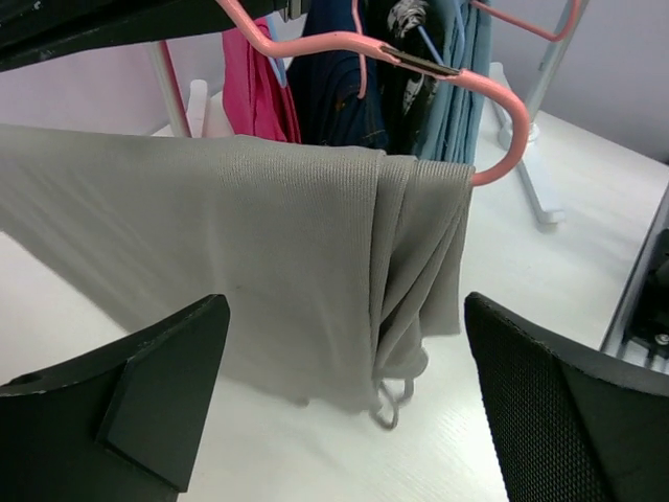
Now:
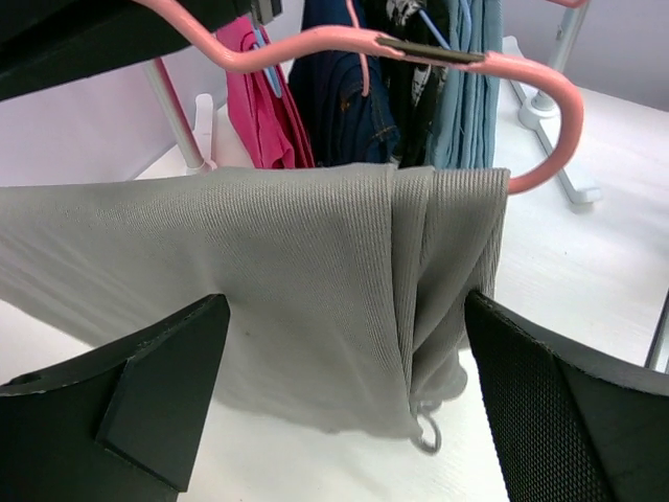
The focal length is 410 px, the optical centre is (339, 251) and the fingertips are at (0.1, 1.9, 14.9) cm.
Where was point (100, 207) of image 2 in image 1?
[127, 156]
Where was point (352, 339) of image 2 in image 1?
[330, 301]
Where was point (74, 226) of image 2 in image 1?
[100, 170]
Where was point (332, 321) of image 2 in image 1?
[315, 283]
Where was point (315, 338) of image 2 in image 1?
[297, 298]
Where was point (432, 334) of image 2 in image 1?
[398, 306]
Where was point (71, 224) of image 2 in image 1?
[98, 167]
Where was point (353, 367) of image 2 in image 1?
[328, 329]
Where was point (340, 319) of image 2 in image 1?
[321, 281]
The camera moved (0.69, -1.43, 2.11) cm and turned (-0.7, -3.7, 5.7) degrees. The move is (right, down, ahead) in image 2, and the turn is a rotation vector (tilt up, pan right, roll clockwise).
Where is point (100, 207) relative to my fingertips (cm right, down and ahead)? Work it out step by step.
Match in image 1: (127, 156)
Lens distortion: small
Corrected for the turn = (127, 156) rotated by (0.7, 3.7, -5.7) degrees = (151, 173)
Disparity in x = 151 - 100 = 51 px
Pixels from centre = 151 - 339 = -188 px
Depth = (focal length * move right - pixels from centre * move ahead) / disparity = (410 * 0.69 - (-188) * 2.11) / 51 = (282.9 - (-396.68)) / 51 = 679.58 / 51 = 13.3 cm
Right of the camera = (x - centre x) * depth / focal length = (100 - 339) * 13.3 / 410 = -7.8 cm
Down from the camera = (y - centre y) * depth / focal length = (207 - 251) * 13.3 / 410 = -1.4 cm
Offset = (right, down, depth) - fingertips = (-7.8, -1.4, 13.3) - (0.1, 1.9, 14.9) = (-7.9, -3.3, -1.6) cm
Between the fingers? no
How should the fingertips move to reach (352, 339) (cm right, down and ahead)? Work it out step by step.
Match in image 1: (330, 301)
Lens distortion: small
Corrected for the turn = (330, 301) rotated by (0.7, 3.7, -5.7) degrees = (361, 295)
Disparity in y = 295 - 339 = -44 px
Pixels from centre = 295 - 251 = 44 px
Depth = (focal length * move down - pixels from centre * move ahead) / disparity = (410 * (-1.43) - 44 * 2.11) / (-44) = (-586.3 - 92.84) / (-44) = -679.14 / (-44) = 15.4 cm
Right of the camera = (x - centre x) * depth / focal length = (352 - 339) * 15.4 / 410 = 0.5 cm
Down from the camera = (y - centre y) * depth / focal length = (339 - 251) * 15.4 / 410 = 3.3 cm
Offset = (right, down, depth) - fingertips = (0.5, 3.3, 15.4) - (0.1, 1.9, 14.9) = (0.4, 1.4, 0.5) cm
Between the fingers? maybe
